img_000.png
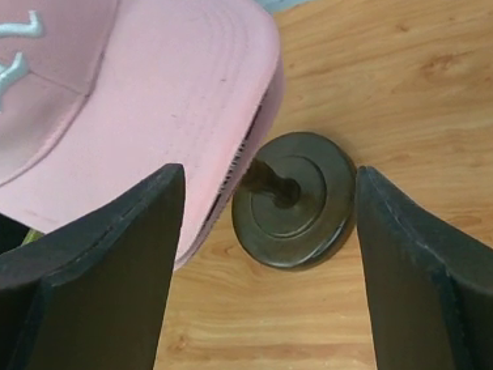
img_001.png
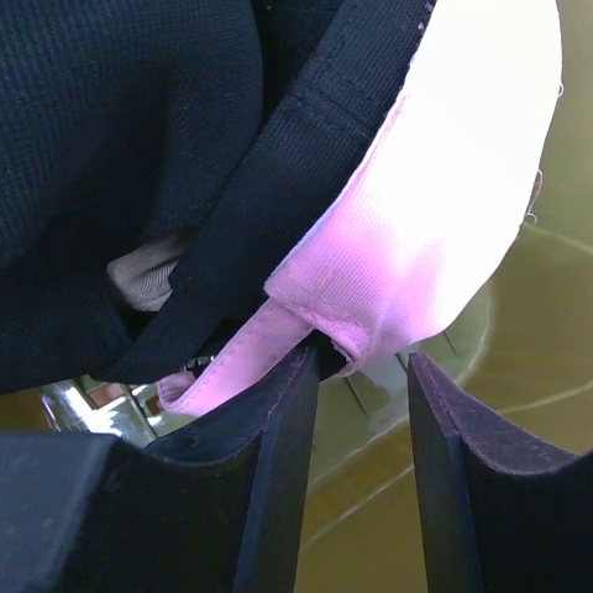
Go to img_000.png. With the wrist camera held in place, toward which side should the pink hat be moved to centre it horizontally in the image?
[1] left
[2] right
2
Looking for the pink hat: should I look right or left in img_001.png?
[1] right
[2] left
1
